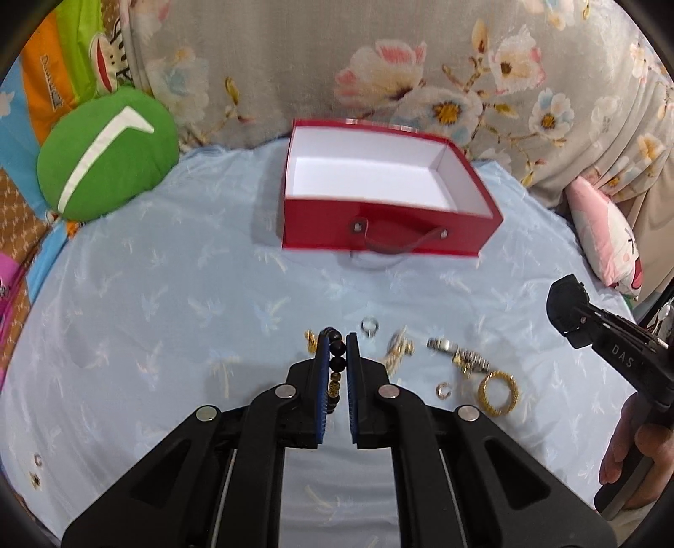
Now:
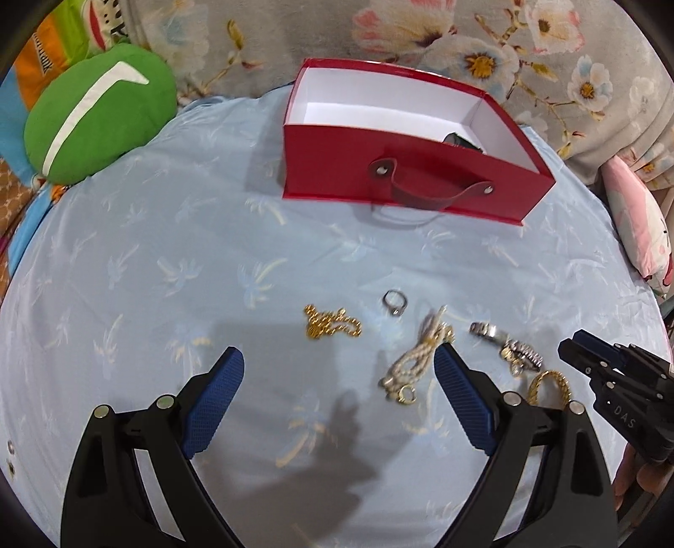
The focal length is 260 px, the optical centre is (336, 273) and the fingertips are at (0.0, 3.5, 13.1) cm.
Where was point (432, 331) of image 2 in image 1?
[396, 345]
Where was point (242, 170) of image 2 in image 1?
[246, 223]
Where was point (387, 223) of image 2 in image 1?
[363, 267]
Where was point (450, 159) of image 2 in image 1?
[411, 214]
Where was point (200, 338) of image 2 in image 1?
[231, 358]
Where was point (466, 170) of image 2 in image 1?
[425, 221]
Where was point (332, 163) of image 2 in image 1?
[320, 224]
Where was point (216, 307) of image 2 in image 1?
[240, 335]
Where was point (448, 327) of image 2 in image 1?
[408, 342]
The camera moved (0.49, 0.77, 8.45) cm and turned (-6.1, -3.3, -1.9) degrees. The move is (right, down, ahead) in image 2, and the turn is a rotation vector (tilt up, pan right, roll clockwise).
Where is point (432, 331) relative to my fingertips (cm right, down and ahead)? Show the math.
Match in image 1: (396, 345)
Lens distortion: too large to triangulate
Estimated depth ≈ 18.4 cm
Right of the camera ≈ 7.2 cm
Down from the camera ≈ 4.4 cm
Offset = (right, down, depth) - fingertips = (7.2, 4.4, 18.4) - (0.0, 3.5, 13.1) = (7.2, 0.9, 5.3) cm
Between the fingers? no
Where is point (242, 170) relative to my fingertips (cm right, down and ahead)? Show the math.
Match in image 1: (246, 223)
Lens distortion: too large to triangulate
Estimated depth ≈ 29.4 cm
Right of the camera ≈ -11.9 cm
Down from the camera ≈ -13.0 cm
Offset = (right, down, depth) - fingertips = (-11.9, -13.0, 29.4) - (0.0, 3.5, 13.1) = (-11.9, -16.5, 16.3) cm
Between the fingers? no
